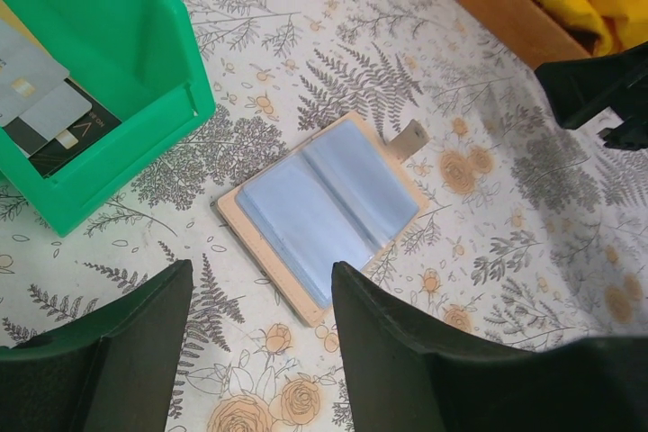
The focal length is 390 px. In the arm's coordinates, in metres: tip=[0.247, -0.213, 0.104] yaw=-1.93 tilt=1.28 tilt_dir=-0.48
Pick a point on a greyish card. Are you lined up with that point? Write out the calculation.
Greyish card: pixel (4, 72)
Where the gripper would land if lowered straight down: (205, 307)
Gap right in the image: about -0.130 m
Gap up in the image: about 0.124 m
Image right, in the arm's axes = (cos(yaw), sin(yaw)) = (cos(-1.93), sin(-1.93)) = (-0.352, -0.936)
Image up, in the arm's axes = (-sin(yaw), cos(yaw)) = (0.936, -0.352)
Move = gap right * image right + gap up * image up = -0.130 * (-0.352, -0.936) + 0.124 * (0.936, -0.352) = (0.162, 0.078) m
Goal = tip + move = (0.247, -0.213) + (0.162, 0.078) = (0.409, -0.135) m
Length of the move = sqrt(0.162^2 + 0.078^2) = 0.180 m
Lined up (within 0.02 m)? 0.180 >= 0.02, so no
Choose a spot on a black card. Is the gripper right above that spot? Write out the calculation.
Black card: pixel (93, 126)
Where the gripper would land if lowered straight down: (205, 307)
Gap right in the image: about -0.079 m
Gap up in the image: about 0.102 m
Image right, in the arm's axes = (cos(yaw), sin(yaw)) = (cos(-1.93), sin(-1.93)) = (-0.352, -0.936)
Image up, in the arm's axes = (-sin(yaw), cos(yaw)) = (0.936, -0.352)
Move = gap right * image right + gap up * image up = -0.079 * (-0.352, -0.936) + 0.102 * (0.936, -0.352) = (0.123, 0.038) m
Goal = tip + move = (0.247, -0.213) + (0.123, 0.038) = (0.370, -0.175) m
Length of the move = sqrt(0.123^2 + 0.038^2) = 0.129 m
Lined up (within 0.02 m)? 0.129 >= 0.02, so no
